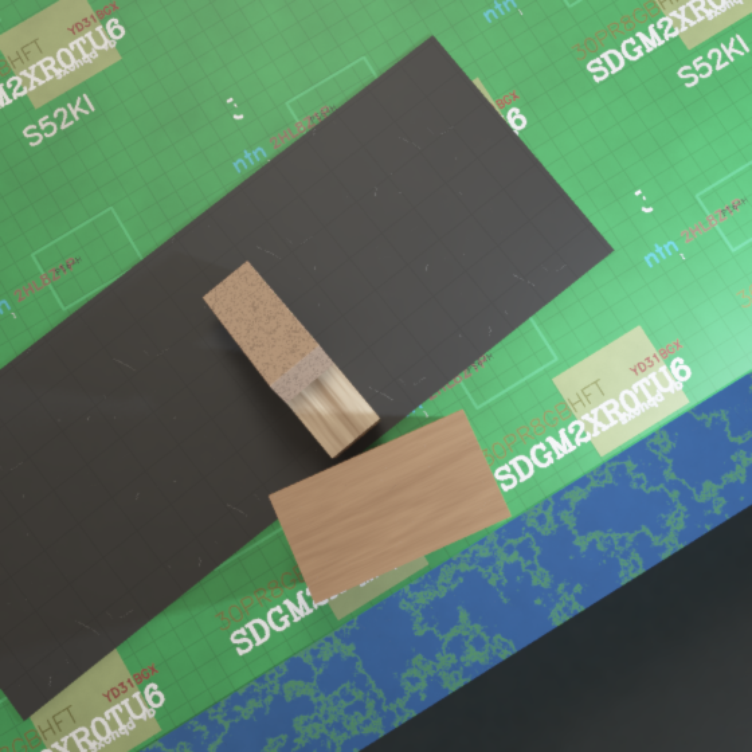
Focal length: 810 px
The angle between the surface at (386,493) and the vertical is 90 deg.
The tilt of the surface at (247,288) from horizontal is 28 deg.
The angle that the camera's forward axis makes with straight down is 5 deg.
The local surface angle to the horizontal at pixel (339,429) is 0 deg.
